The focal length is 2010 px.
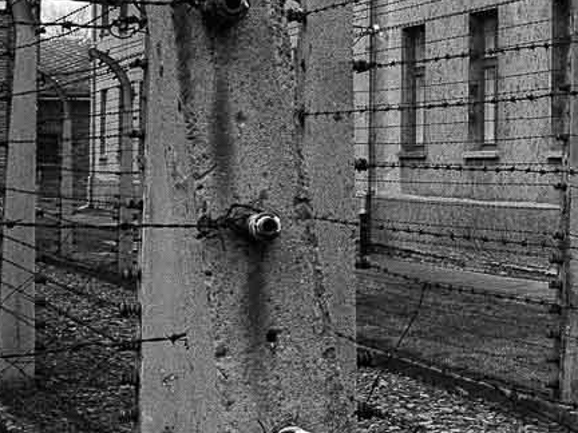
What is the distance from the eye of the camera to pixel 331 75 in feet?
21.2

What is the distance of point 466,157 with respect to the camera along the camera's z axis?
23.0 metres

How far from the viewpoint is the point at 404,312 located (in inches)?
690

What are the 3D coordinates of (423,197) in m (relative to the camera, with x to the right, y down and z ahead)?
(1.62, -0.23, 24.58)

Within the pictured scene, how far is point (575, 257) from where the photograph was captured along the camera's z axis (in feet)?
32.2

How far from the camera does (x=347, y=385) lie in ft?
14.5

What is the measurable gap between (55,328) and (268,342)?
11.9m

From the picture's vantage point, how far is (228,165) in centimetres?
393

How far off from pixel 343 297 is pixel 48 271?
17.9 m

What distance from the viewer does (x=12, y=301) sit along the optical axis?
38.2 ft

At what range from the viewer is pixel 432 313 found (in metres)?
17.3

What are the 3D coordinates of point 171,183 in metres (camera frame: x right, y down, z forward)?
(-0.24, -0.07, 4.30)

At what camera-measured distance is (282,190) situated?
3969 millimetres

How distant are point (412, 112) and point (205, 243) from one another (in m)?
20.8

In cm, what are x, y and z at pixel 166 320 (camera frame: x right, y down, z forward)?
(-43, 37, 745)
